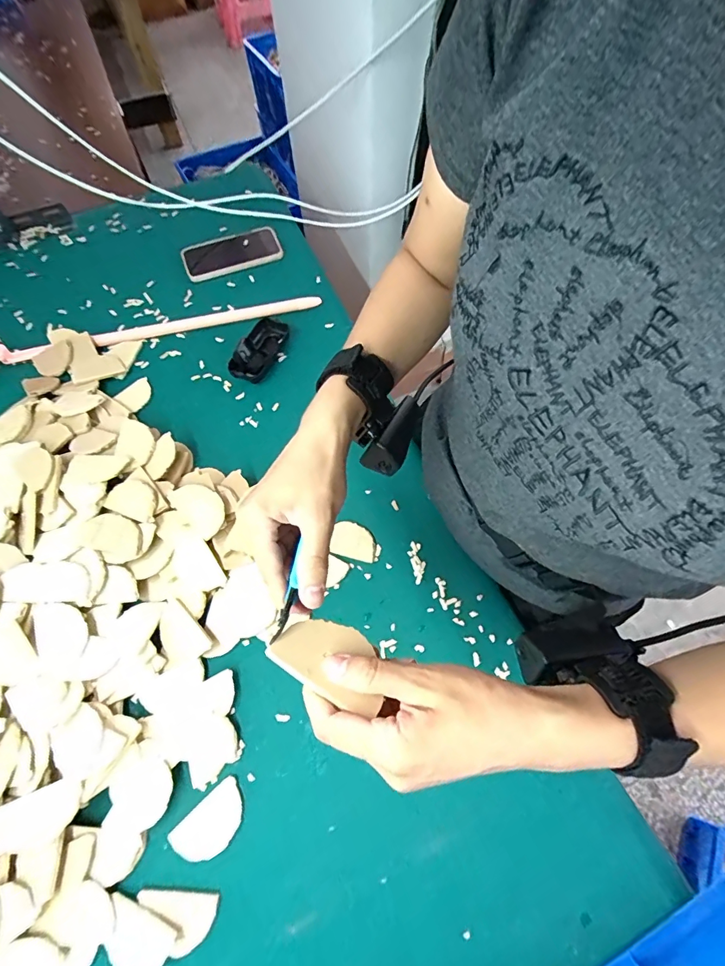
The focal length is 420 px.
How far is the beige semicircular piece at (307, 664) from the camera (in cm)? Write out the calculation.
Edge pixels: (272, 641), (379, 713)
Physical size ~ 7.6 cm
Apparent size = sqrt((379 - 272)**2 + (713 - 641)**2) = 129 px
Distance from the camera = focal length * physical size / apparent size = 420 * 7.6 / 129 = 24.7 cm
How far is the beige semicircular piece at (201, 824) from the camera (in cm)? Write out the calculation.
Edge pixels: (173, 851), (239, 786)
Physical size ~ 8.8 cm
Apparent size = sqrt((239 - 173)**2 + (851 - 786)**2) = 93 px
Distance from the camera = focal length * physical size / apparent size = 420 * 8.8 / 93 = 39.7 cm
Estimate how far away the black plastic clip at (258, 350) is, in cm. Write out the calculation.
Edge pixels: (277, 320), (240, 379)
Physical size ~ 10.4 cm
Apparent size = sqrt((277 - 240)**2 + (379 - 320)**2) = 70 px
Distance from the camera = focal length * physical size / apparent size = 420 * 10.4 / 70 = 62.4 cm
